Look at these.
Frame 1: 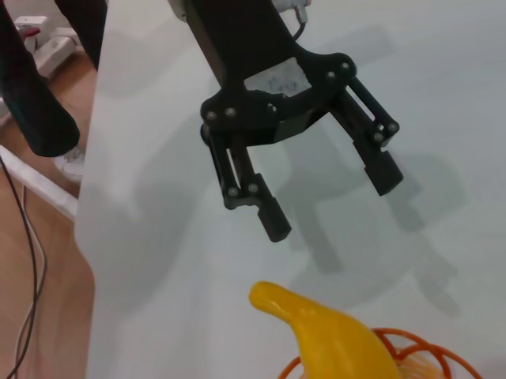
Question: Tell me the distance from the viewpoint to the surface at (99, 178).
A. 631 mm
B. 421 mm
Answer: B.

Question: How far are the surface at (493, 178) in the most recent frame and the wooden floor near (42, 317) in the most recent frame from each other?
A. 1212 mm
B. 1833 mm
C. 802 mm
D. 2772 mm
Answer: A.

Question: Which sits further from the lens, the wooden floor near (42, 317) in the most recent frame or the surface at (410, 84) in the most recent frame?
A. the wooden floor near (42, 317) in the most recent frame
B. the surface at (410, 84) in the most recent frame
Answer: A.

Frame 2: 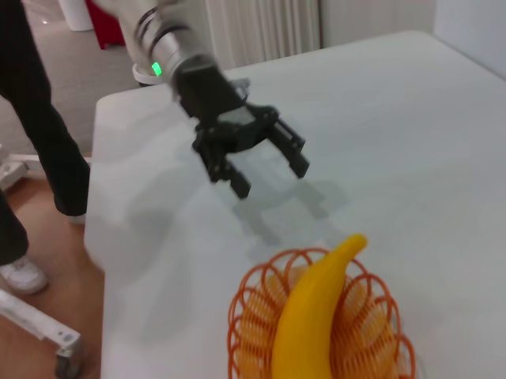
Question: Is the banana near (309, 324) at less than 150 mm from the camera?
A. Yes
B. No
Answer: B.

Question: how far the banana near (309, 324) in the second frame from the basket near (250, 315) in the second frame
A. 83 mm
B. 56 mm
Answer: B.

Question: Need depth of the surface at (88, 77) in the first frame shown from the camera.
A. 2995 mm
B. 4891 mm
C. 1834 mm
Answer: C.

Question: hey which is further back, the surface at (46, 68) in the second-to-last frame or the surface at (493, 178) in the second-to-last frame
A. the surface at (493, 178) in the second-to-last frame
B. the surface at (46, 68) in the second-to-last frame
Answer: B.

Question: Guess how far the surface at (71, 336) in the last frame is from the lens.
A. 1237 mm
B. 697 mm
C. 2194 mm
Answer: A.

